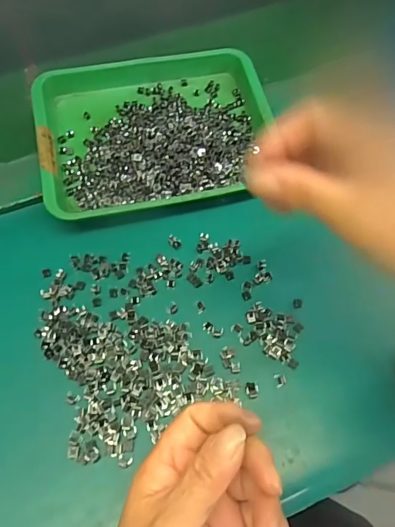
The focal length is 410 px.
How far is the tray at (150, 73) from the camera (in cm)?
38.8
